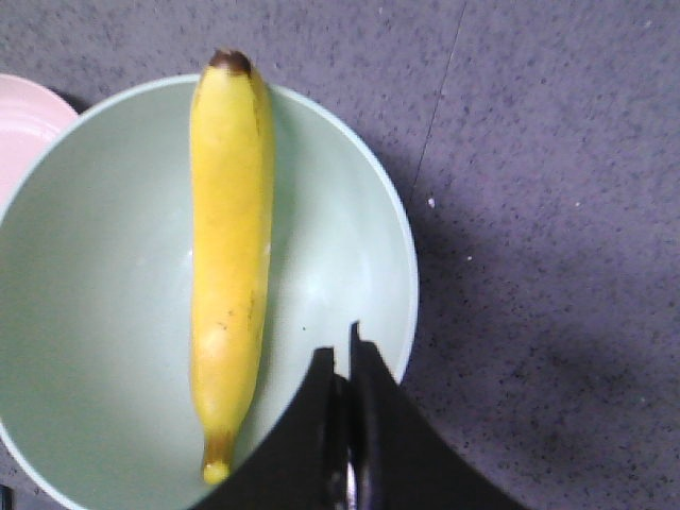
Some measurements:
Q: Tell me the distance from the viewpoint to the green bowl @ <351, 223>.
1) 28 cm 2) 52 cm
A: 1
Q: Is the separation between pixel <47, 149> and the camera under 50 cm?
1) Yes 2) No
A: 1
Q: Pixel <527, 428> to the green bowl @ <351, 223>, how far?
1) 15 cm 2) 5 cm 3) 3 cm 4) 8 cm
A: 1
Q: How much distance separates the camera from pixel <409, 163>?
1) 69 cm 2) 7 cm 3) 33 cm 4) 15 cm
A: 3
Q: What's the straight distance from pixel <409, 163> over to pixel <564, 91>?
1) 22 cm 2) 10 cm
A: 2
Q: What's the distance to pixel <532, 334> from the camera position?
1) 30 cm 2) 59 cm
A: 1
